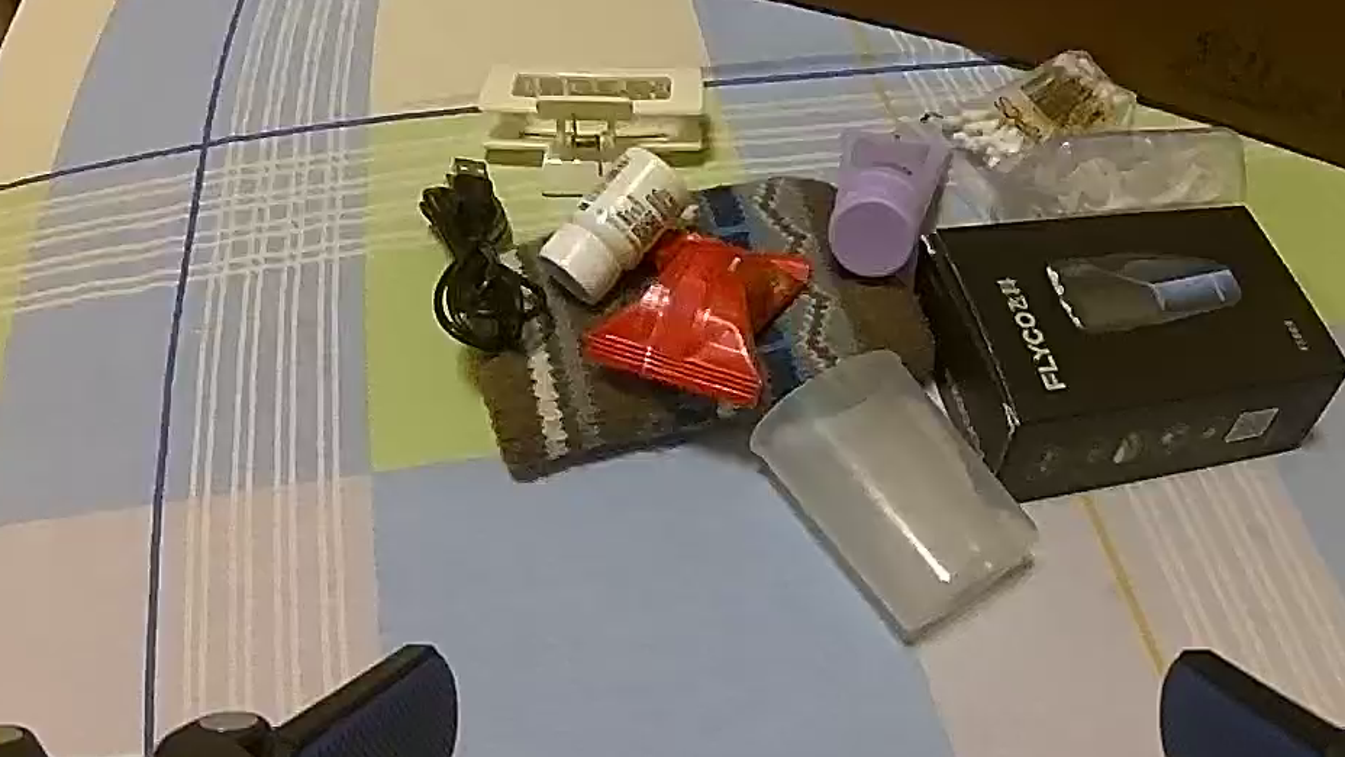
In the frame, the black FLYCO box seen at (1132, 344) relative to the white clip is on the right.
The purple tube seen at (889, 195) reaches the knitted cloth seen at (579, 403) after moving, by the camera's directions, 9.3 centimetres to the left, 6.6 centimetres down and 2.9 centimetres back.
from the camera's view, the white bottle is, relative to the black FLYCO box seen at (1132, 344), on the left.
The red packet is placed, relative to the black FLYCO box seen at (1132, 344), to the left in this shot.
Considering only the image's vertical axis, the way the white clip lies from the red packet is up.
The way the black FLYCO box seen at (1132, 344) must go, vertically in the frame, to land at the white clip is up.
